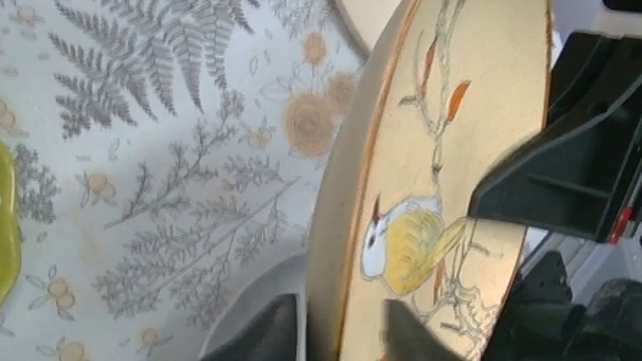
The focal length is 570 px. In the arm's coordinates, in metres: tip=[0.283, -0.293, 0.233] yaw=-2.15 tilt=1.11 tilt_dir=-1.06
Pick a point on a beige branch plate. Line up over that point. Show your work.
Beige branch plate: at (454, 84)
Spot straight below the gripper: (81, 285)
Offset right in the image ≈ 0.061 m
Offset up in the image ≈ 0.075 m
Image right, in the arm's axes = (cos(yaw), sin(yaw)) = (cos(-2.15), sin(-2.15)) = (-0.547, -0.837)
Image up, in the arm's axes = (-sin(yaw), cos(yaw)) = (0.837, -0.547)
Move = offset right · image right + offset up · image up = 0.061 · (-0.547, -0.837) + 0.075 · (0.837, -0.547) = (0.029, -0.092) m
New position = tip + move = (0.283, -0.293) + (0.029, -0.092) = (0.312, -0.385) m
Distance to move = √(0.029² + (-0.092)²) = 0.096 m
Already lined up (within 0.02 m)? 0.096 ≥ 0.02, so no
